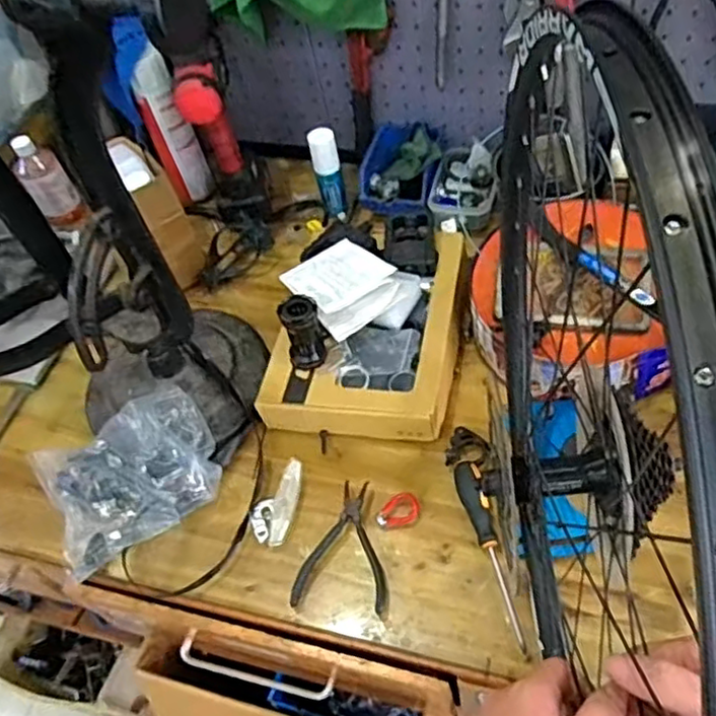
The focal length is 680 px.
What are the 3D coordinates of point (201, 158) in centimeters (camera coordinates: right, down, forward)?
(-25.0, -31.8, 118.0)

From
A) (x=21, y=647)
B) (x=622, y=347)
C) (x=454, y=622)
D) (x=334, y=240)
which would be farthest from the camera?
(x=21, y=647)

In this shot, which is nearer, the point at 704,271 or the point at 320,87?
the point at 704,271

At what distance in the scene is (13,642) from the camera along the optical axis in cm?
140.4

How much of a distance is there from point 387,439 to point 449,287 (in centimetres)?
22.8

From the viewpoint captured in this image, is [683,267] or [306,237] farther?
[306,237]

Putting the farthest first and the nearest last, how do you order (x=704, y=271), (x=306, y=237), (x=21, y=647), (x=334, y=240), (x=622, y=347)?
(x=21, y=647)
(x=306, y=237)
(x=334, y=240)
(x=622, y=347)
(x=704, y=271)

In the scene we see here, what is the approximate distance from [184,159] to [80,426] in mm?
467

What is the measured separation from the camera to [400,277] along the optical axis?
881 millimetres

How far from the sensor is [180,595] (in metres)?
0.780

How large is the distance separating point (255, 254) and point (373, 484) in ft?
1.514

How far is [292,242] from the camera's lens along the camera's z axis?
3.656 ft

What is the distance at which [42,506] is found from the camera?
2.961ft

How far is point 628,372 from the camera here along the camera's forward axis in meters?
0.777

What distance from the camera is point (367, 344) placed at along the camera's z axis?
88.6 cm

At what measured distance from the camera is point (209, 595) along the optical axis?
771 mm

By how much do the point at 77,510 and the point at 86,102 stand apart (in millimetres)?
478

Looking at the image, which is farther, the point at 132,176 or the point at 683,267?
the point at 132,176

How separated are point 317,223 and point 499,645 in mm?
702

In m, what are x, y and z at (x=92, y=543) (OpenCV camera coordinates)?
(-0.313, 0.223, 0.818)

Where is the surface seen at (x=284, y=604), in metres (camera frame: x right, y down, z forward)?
(-0.082, 0.280, 0.750)

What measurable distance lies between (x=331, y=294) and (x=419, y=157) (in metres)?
0.336

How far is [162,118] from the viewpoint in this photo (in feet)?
3.646
